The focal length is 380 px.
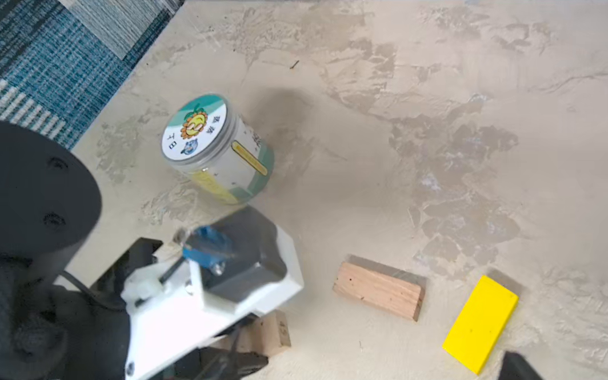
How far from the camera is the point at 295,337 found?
13.96 inches

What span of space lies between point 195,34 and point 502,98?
52.2 cm

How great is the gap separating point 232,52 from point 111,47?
0.28m

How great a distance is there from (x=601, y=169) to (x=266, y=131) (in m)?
0.36

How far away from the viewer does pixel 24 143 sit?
0.16m

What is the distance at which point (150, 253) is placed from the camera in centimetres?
24.3

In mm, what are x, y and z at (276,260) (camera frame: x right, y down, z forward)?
(-11, 30, 187)

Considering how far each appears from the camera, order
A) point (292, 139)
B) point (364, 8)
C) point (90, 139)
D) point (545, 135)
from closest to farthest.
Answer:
point (545, 135) < point (292, 139) < point (364, 8) < point (90, 139)

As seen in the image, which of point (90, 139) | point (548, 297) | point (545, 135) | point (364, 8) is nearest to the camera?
point (548, 297)

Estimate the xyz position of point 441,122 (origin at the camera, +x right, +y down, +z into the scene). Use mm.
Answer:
(143, -66, 378)

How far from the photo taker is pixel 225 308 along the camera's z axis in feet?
0.63

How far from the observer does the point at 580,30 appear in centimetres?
34.7

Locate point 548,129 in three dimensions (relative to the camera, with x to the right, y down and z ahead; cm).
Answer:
(22.6, -5.2, 32.1)

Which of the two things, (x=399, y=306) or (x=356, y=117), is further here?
(x=356, y=117)

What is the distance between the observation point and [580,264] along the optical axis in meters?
0.27

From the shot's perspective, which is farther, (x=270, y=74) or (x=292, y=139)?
(x=270, y=74)

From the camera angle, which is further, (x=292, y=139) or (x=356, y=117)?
(x=292, y=139)

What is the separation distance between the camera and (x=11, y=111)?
670 mm

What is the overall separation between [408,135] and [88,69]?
60.7 cm

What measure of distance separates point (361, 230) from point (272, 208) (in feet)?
0.35

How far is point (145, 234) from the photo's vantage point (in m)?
0.50

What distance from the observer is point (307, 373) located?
1.101 feet

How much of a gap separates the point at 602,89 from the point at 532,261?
172 millimetres
